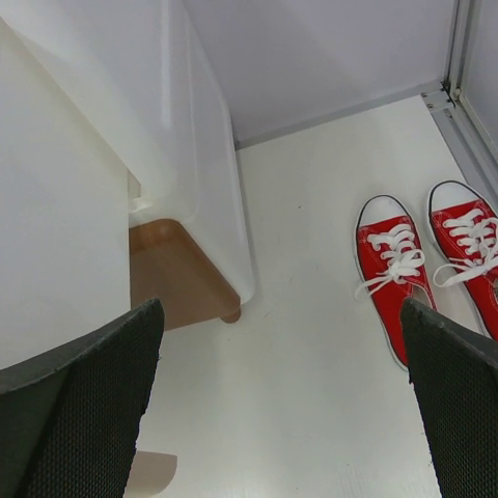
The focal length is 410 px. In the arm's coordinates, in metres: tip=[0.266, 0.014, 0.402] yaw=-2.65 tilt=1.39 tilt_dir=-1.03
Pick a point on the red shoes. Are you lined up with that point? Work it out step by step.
Red shoes: pixel (395, 274)
Spot straight below the gripper: (363, 425)
Offset right in the picture ≈ 0.060 m
Offset up in the picture ≈ 0.158 m
Picture right, in the arm's axes = (cos(yaw), sin(yaw)) = (cos(-2.65), sin(-2.65)) = (-0.882, -0.472)
Picture up, in the arm's axes = (-sin(yaw), cos(yaw)) = (0.472, -0.882)
Move = offset right × picture right + offset up × picture up = 0.060 × (-0.882, -0.472) + 0.158 × (0.472, -0.882) = (0.022, -0.168) m
Target = tip + move = (0.266, 0.014) + (0.022, -0.168) = (0.288, -0.154) m
Length of the move = √(0.022² + (-0.168)²) = 0.169 m
Lined up (within 0.02 m)? 0.169 ≥ 0.02, so no
